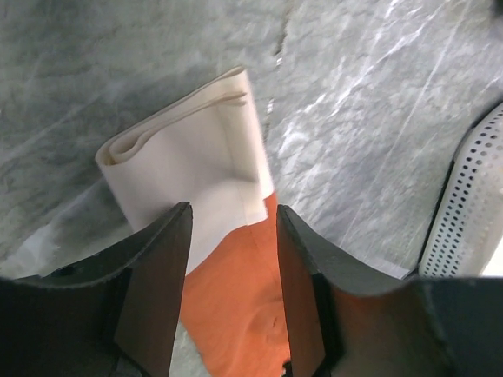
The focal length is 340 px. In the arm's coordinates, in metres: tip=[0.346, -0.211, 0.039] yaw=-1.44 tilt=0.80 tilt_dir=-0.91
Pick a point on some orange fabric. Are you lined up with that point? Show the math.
Orange fabric: at (232, 307)
Going straight down, the gripper lands at: (206, 191)
Error right in the picture ≈ 0.015 m
Error up in the picture ≈ -0.098 m
Picture right, in the arm's axes = (cos(yaw), sin(yaw)) = (cos(-1.44), sin(-1.44)) = (0.130, -0.991)
Picture up, in the arm's axes = (-sin(yaw), cos(yaw)) = (0.991, 0.130)
Move = error right × picture right + error up × picture up = 0.015 × (0.130, -0.991) + (-0.098) × (0.991, 0.130) = (-0.095, -0.028) m
New position = tip + move = (0.346, -0.211) + (-0.095, -0.028) = (0.251, -0.239) m
Length of the move = √((-0.095)² + (-0.028)²) = 0.099 m
Lined up (within 0.02 m)? 0.099 ≥ 0.02, so no
